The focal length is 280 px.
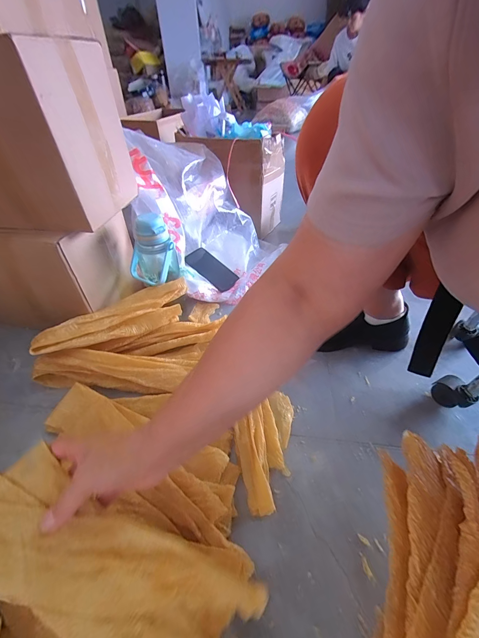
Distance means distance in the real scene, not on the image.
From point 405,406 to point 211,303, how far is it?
1.631 ft

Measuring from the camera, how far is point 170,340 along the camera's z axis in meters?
0.617

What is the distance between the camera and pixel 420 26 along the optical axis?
143mm

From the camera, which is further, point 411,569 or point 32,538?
point 32,538

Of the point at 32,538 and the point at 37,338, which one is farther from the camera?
the point at 37,338

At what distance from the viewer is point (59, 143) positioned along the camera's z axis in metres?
0.454

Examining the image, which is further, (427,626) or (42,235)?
(42,235)

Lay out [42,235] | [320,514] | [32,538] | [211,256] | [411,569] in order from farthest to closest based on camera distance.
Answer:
[211,256] → [42,235] → [320,514] → [32,538] → [411,569]

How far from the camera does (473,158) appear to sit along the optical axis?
0.143m

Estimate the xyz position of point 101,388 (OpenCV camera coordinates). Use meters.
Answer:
(-0.274, 0.139, 0.551)

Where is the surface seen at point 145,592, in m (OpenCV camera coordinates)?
(-0.085, 0.248, 0.251)

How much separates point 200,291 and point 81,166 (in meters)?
0.366

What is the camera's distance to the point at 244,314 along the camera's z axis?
0.274m

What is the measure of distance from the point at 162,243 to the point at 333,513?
0.580 metres

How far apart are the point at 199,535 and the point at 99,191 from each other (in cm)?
63.5

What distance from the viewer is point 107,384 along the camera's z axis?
21.64 inches

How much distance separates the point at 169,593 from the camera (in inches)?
10.14

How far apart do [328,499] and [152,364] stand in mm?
386

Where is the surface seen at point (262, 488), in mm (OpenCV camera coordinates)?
(34, 253, 413)

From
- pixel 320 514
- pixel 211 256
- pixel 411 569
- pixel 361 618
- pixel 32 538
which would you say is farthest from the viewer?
pixel 211 256

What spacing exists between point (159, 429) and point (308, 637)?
31.2 centimetres

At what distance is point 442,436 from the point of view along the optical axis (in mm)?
487

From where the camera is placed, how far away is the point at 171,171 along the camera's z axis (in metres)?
0.761
